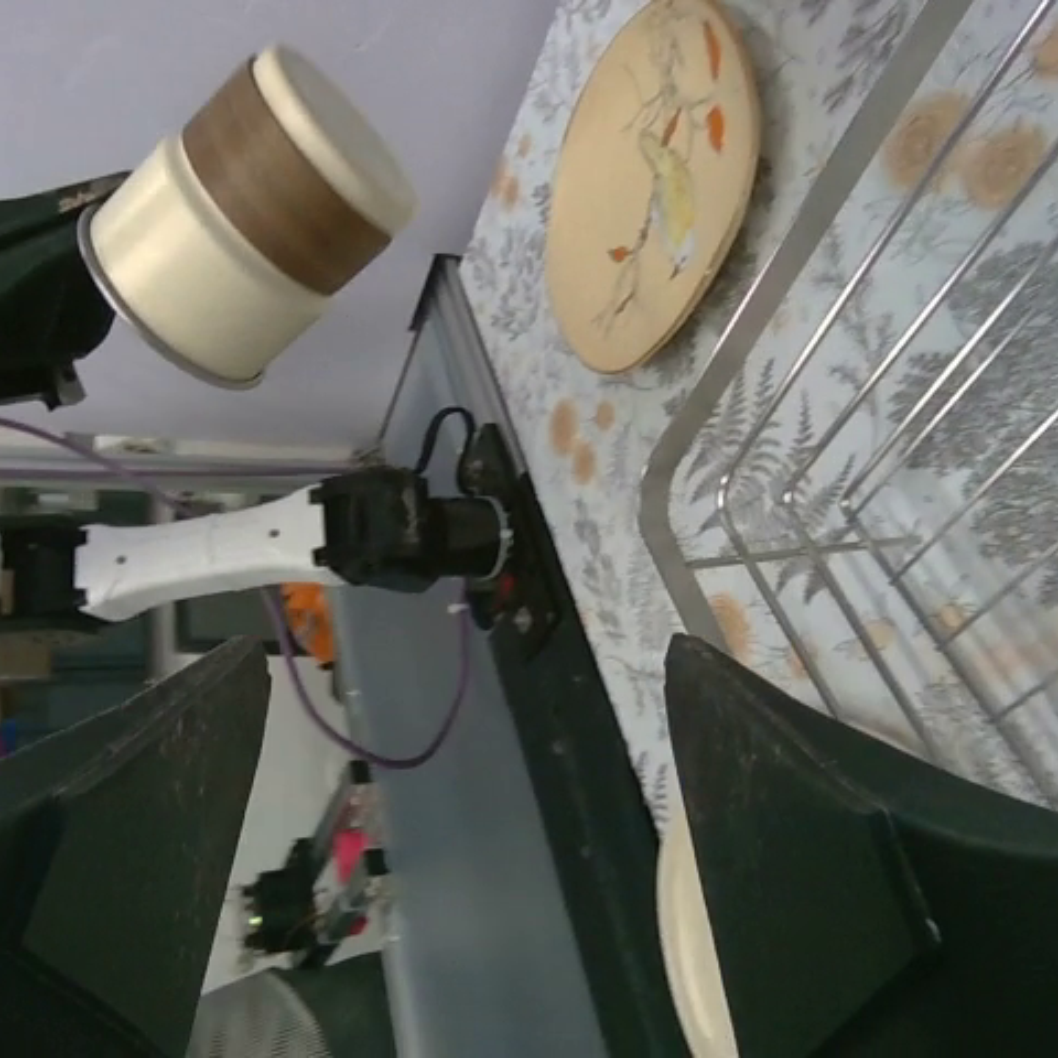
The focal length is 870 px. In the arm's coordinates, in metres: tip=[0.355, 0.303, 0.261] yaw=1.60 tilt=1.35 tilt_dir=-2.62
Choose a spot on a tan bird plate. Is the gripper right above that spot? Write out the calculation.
Tan bird plate: at (657, 164)
Going straight down, the gripper lands: right of the image
Error right in the image ≈ -0.229 m
Error up in the image ≈ 0.288 m
Image right, in the arm's axes = (cos(yaw), sin(yaw)) = (cos(1.60), sin(1.60)) = (-0.029, 1.000)
Image up, in the arm's axes = (-sin(yaw), cos(yaw)) = (-1.000, -0.029)
Move = error right × image right + error up × image up = -0.229 × (-0.029, 1.000) + 0.288 × (-1.000, -0.029) = (-0.281, -0.237) m
Target = tip + move = (0.355, 0.303) + (-0.281, -0.237) = (0.074, 0.066) m
Distance to move = √((-0.281)² + (-0.237)²) = 0.368 m
Lined up (within 0.02 m)? 0.368 ≥ 0.02, so no
